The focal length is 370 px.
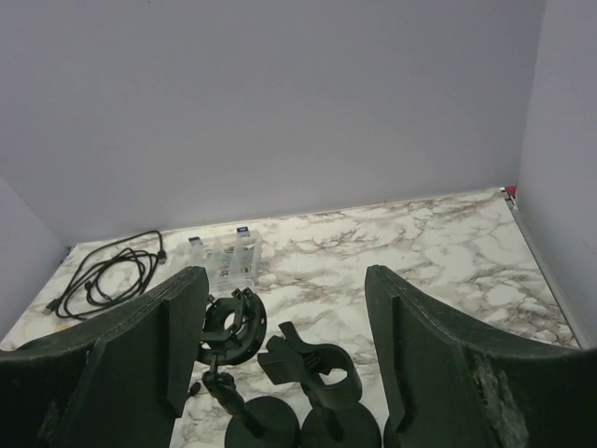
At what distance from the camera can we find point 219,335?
0.401 m

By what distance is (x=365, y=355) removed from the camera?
57.8cm

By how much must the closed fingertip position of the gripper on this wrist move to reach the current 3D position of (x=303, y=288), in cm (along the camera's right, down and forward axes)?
(1.1, 10.2, 56.1)

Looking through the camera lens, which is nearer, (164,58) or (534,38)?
(534,38)

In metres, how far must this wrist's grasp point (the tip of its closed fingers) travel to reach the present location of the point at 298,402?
0.466

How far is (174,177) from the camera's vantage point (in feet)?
2.813

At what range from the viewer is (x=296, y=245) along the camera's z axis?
2.643ft

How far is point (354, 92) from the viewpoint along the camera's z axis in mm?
688

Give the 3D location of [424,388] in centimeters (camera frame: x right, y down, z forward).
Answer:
(2.7, 3.6, 8.0)

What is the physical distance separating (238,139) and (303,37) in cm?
24.5

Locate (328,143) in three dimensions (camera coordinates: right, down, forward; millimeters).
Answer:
(58, -172, 764)

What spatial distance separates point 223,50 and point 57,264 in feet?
2.557

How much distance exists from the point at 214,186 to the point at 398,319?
80.8 centimetres

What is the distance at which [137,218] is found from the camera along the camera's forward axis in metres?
0.958

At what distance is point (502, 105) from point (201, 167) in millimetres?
630

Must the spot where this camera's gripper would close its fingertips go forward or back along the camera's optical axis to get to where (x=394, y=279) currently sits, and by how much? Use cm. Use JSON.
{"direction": "back", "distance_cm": 2.9}

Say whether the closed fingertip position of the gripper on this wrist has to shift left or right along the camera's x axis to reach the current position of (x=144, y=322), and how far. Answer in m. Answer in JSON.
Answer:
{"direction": "left", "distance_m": 0.032}

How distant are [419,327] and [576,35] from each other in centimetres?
62.2

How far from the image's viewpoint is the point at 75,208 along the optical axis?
951 mm

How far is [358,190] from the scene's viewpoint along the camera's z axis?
838 millimetres

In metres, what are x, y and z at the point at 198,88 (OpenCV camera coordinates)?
(-0.199, -0.267, 0.707)

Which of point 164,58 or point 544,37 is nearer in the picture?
point 544,37

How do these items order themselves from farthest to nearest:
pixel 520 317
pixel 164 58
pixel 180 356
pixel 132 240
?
pixel 132 240
pixel 164 58
pixel 520 317
pixel 180 356

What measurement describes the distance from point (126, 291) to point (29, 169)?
0.392 metres

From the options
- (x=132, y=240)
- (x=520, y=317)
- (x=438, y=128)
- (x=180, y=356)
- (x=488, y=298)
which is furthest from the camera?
(x=132, y=240)

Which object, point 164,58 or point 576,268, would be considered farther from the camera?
point 164,58

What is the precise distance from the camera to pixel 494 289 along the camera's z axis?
607 millimetres
